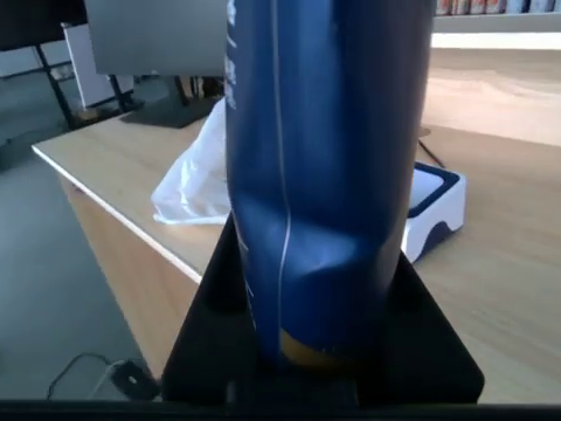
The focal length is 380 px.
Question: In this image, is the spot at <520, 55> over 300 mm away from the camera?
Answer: yes

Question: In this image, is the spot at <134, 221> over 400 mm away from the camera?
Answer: yes

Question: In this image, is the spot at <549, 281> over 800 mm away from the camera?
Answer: no

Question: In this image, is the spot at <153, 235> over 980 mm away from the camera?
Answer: no

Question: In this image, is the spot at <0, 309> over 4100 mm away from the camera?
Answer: no

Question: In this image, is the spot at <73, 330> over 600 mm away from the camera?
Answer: yes

